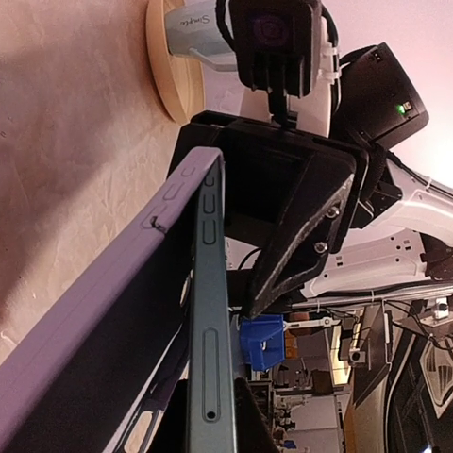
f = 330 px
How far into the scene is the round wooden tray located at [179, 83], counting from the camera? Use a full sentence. The depth at the round wooden tray located at [179, 83] is 0.425 m.
